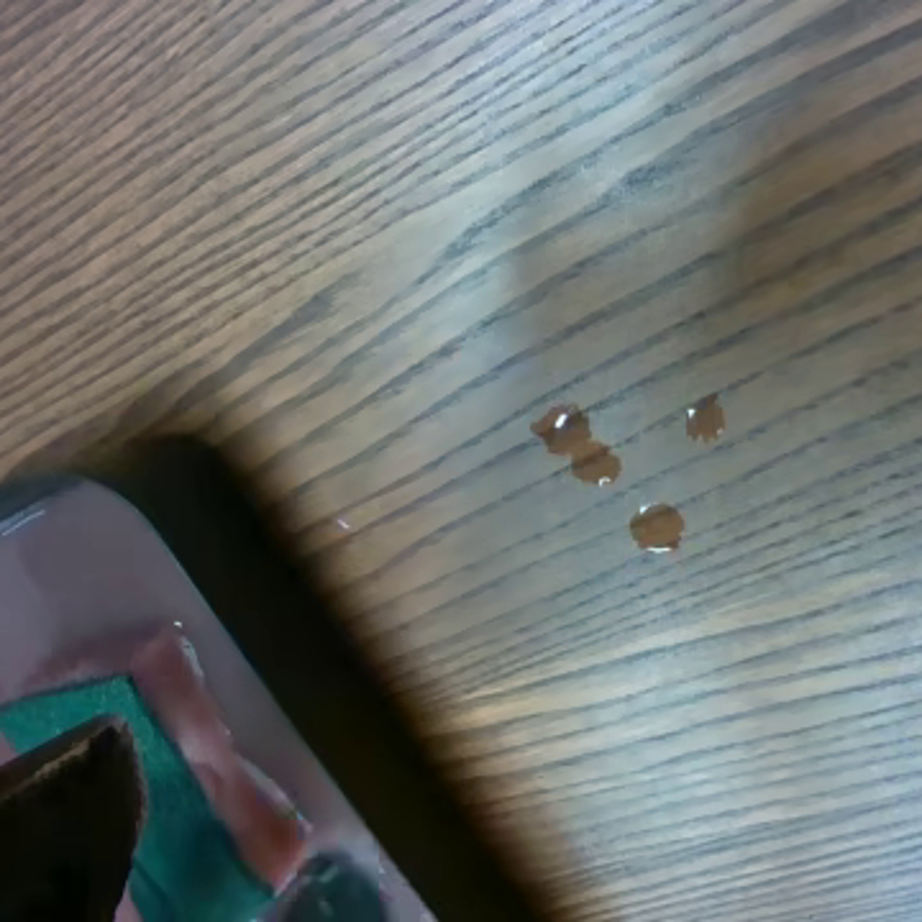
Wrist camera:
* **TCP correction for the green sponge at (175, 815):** Left 4.3 inches; down 5.1 inches.
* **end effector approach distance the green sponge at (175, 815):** 4.2 inches.
